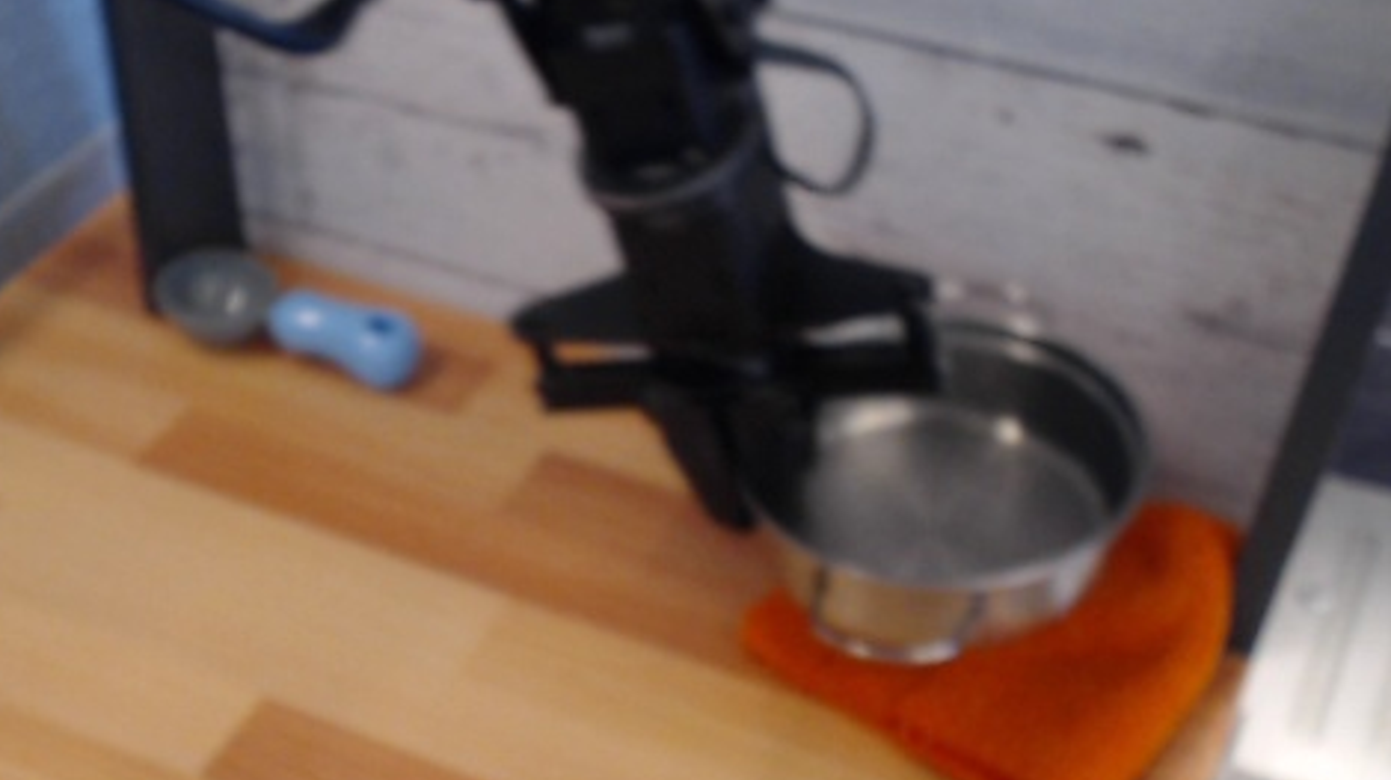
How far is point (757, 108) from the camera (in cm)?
41.1
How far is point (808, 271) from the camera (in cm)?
42.3
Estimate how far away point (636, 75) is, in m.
0.369
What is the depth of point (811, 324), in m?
0.412
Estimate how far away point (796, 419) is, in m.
0.428
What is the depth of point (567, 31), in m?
0.370
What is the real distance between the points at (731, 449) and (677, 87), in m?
0.111
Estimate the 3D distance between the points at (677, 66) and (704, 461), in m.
0.109
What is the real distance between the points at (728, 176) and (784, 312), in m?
0.044
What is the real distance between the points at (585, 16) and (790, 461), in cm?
12.0
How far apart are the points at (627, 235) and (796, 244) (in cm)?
5.1
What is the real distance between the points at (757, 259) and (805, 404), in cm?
3.8
